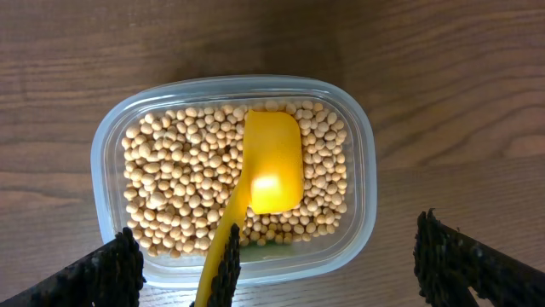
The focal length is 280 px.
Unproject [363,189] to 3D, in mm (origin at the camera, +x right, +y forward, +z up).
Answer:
(55, 164, -22)

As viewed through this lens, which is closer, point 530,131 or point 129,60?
point 129,60

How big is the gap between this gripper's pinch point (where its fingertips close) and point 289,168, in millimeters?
66

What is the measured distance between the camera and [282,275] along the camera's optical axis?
16.5 centimetres

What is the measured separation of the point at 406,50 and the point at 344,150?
119 millimetres

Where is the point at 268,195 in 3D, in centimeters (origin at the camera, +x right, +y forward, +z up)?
(-0.1, 15.5, -2.4)

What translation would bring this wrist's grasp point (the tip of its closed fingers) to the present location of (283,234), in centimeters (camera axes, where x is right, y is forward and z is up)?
(0.9, 8.4, -1.9)

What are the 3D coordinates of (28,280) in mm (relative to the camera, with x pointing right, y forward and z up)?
(-199, 226, -105)

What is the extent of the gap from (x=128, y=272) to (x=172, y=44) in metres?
0.18

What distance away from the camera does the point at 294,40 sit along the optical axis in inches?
8.64

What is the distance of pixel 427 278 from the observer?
3.25 inches

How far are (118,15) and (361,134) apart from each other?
199 millimetres

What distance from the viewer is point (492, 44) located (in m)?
0.23

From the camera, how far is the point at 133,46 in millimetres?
212

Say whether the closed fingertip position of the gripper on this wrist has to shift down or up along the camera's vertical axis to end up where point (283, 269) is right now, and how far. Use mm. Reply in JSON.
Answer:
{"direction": "down", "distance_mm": 36}

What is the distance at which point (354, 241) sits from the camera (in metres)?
0.17

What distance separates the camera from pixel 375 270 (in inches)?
9.59

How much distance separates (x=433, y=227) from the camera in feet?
0.28

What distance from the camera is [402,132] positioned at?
23.2cm

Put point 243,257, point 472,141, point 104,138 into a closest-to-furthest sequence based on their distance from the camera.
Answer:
point 104,138, point 243,257, point 472,141

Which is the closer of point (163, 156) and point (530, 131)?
point (163, 156)

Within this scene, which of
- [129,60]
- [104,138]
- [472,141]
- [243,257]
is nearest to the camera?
[104,138]

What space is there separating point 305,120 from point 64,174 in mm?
197

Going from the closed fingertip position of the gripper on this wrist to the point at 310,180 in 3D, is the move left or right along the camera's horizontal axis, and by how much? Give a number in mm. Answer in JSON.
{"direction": "right", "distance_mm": 26}

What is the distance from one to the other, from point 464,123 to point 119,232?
274 millimetres

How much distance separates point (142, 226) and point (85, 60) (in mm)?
141
